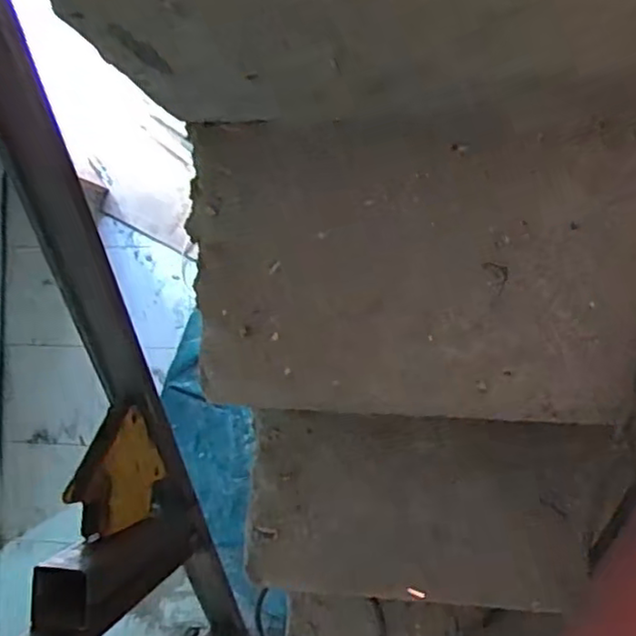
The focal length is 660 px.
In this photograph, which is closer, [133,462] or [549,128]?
[133,462]

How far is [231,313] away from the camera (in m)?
0.565

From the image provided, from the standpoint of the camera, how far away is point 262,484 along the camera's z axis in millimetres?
761

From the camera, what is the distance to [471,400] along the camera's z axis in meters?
0.526

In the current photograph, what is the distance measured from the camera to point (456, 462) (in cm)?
71.1

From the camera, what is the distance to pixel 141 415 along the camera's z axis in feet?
1.551

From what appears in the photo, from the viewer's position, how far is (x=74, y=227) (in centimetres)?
38.1

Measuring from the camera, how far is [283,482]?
2.474 feet

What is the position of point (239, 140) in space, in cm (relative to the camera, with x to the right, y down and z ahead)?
(-6.6, -14.9, 56.4)

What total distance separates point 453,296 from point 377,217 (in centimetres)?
9.0

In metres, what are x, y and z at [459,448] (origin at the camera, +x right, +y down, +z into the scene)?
(0.152, 0.140, 0.705)

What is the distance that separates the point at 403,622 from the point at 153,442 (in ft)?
2.020

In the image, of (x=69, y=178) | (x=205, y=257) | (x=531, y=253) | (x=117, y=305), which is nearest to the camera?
(x=69, y=178)

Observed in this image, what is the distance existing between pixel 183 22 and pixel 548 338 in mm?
345

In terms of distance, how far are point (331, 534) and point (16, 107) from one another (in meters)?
0.592

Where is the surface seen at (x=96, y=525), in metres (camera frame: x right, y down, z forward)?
(-0.139, 0.131, 0.423)

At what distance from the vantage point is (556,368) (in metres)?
0.517

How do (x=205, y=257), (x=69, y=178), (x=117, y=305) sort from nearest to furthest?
(x=69, y=178) < (x=117, y=305) < (x=205, y=257)

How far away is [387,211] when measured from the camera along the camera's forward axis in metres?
0.544

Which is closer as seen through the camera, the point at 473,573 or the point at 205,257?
the point at 205,257

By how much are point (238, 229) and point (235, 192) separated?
3.2cm

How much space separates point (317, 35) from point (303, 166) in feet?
0.509

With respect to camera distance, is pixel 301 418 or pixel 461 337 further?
pixel 301 418
